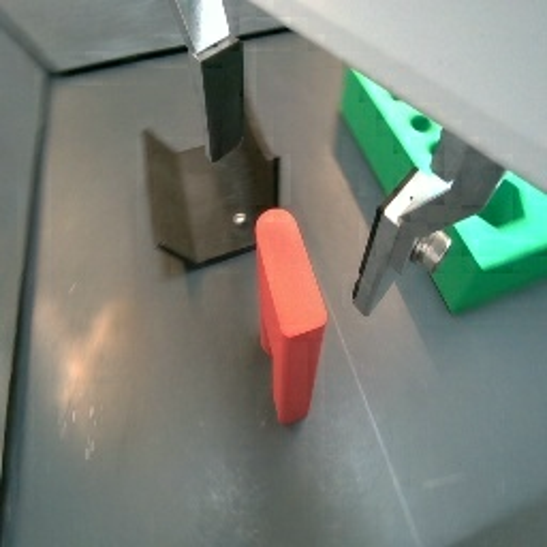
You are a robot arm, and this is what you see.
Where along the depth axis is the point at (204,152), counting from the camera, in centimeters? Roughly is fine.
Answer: 36 centimeters
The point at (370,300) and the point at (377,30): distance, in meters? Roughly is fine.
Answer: 0.08 meters
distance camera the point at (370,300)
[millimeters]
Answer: 133 millimeters
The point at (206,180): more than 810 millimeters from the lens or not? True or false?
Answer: false
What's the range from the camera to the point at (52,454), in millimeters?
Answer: 232 millimeters
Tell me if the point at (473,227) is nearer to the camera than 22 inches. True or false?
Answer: true
